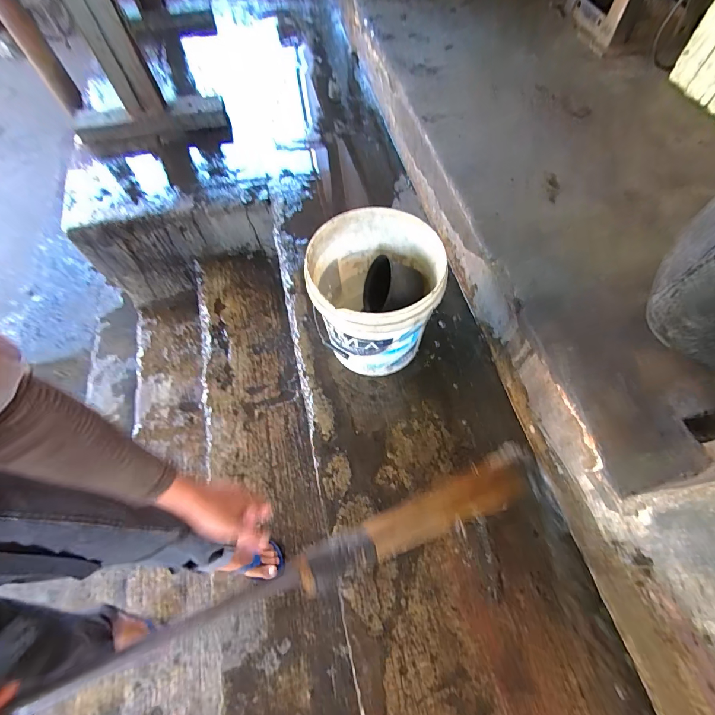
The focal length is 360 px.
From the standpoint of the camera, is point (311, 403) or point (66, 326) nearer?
point (311, 403)

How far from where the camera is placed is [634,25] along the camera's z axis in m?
1.288

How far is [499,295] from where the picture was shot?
890 mm

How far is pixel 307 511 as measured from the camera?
3.379 ft

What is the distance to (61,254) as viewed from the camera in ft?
7.498

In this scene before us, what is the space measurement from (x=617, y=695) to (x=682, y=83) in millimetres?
1781

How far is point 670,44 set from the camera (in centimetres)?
123.7

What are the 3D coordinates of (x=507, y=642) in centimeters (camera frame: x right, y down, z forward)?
(30.5, 58.2, 69.5)

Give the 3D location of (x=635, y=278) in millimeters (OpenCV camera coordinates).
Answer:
(648, -182, 804)

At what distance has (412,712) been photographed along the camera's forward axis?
650mm

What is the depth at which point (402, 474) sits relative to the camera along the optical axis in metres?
0.860

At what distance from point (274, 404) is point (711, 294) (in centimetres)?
109.8

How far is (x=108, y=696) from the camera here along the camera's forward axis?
1242 millimetres

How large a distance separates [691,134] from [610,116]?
0.838ft

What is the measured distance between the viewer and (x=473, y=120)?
3.689 feet

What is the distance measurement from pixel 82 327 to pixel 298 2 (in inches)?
76.29

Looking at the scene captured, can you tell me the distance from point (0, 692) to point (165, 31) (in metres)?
2.377

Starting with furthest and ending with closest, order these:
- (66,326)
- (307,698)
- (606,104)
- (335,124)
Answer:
(66,326) > (335,124) > (606,104) > (307,698)

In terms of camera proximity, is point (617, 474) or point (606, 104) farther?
point (606, 104)

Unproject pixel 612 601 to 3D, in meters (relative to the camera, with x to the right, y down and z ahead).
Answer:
(0.515, 0.494, 0.680)

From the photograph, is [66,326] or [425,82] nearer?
[425,82]

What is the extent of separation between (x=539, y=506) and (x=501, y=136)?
3.468 ft

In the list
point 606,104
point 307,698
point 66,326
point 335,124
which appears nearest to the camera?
point 307,698
